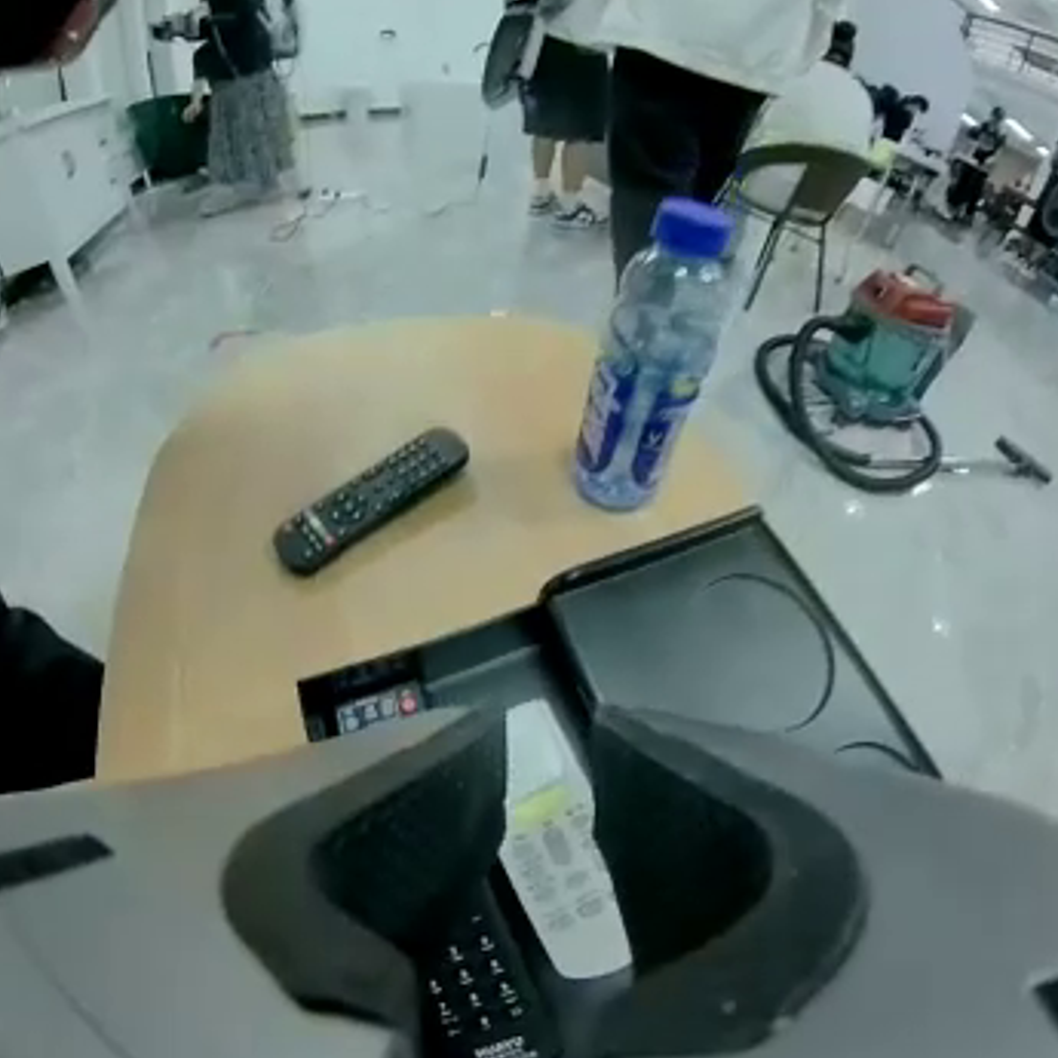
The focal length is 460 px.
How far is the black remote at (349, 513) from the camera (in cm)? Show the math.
Real span ≈ 15.4 cm
Endpoints: (281, 559), (462, 438)
Span in the image = √((462 − 281)² + (559 − 438)²) = 218 px
Depth = focal length × real span / span in the image = 460 × 15.4 / 218 = 32.5 cm
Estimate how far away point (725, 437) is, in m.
1.149
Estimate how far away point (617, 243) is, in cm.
97.9
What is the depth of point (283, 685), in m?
0.235
